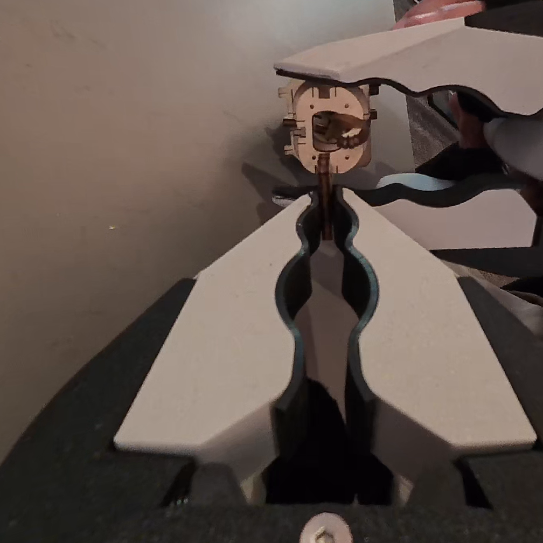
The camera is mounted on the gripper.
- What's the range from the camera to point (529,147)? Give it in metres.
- Maybe 0.157m.
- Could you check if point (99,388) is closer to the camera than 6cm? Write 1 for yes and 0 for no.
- 0
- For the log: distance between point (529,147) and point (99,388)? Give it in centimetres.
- About 16.7cm, straight-line.
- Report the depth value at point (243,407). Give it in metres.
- Estimated at 0.072m.
